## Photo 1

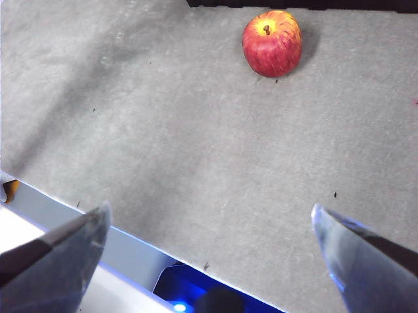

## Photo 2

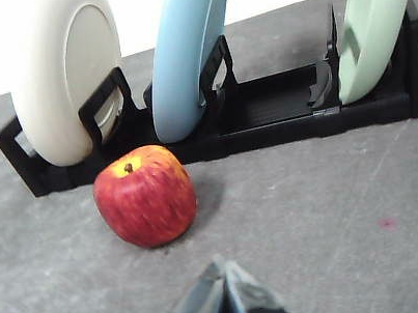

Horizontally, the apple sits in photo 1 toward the right.
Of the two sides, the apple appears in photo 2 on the left.
